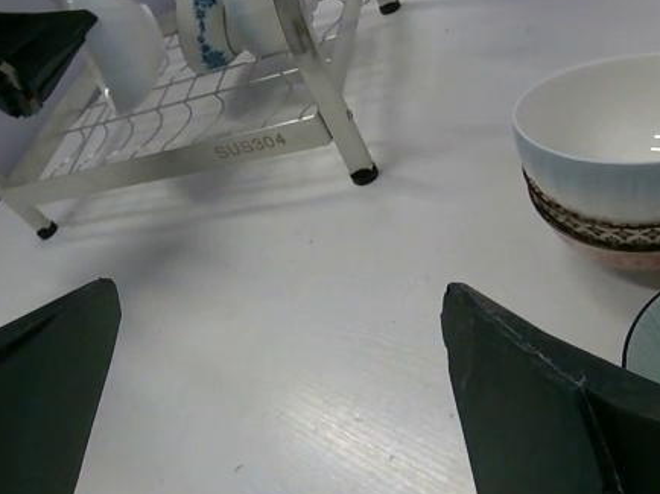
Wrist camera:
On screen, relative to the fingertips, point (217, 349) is lower.
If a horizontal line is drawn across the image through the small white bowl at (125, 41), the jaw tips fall below it.
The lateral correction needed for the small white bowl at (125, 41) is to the left.
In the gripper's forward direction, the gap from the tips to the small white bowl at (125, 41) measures 36.2 centimeters.
